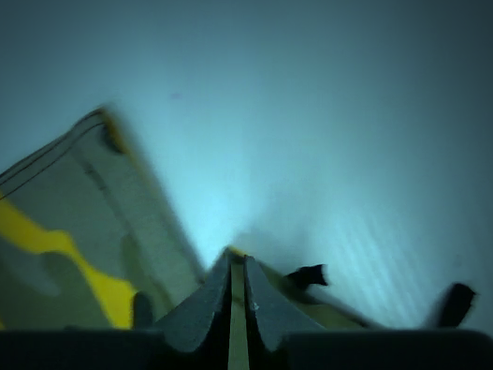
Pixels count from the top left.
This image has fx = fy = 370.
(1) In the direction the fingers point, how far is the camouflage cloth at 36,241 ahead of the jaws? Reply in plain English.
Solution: Measured along the approach axis, the fingertips are short of the camouflage cloth at 36,241 by 0.033 meters.
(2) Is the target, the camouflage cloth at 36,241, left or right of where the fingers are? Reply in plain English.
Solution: Horizontally, the camouflage cloth at 36,241 is offset from the gripper to the left.
